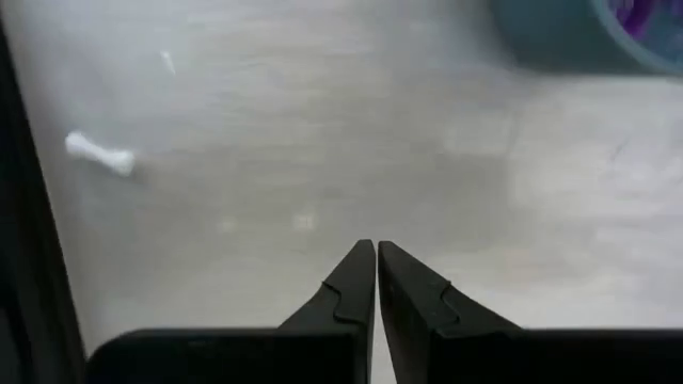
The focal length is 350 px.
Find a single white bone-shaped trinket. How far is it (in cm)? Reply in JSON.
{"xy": [101, 155], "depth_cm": 13.8}
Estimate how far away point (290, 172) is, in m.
0.138
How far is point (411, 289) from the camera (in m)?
0.072
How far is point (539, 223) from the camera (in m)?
0.138
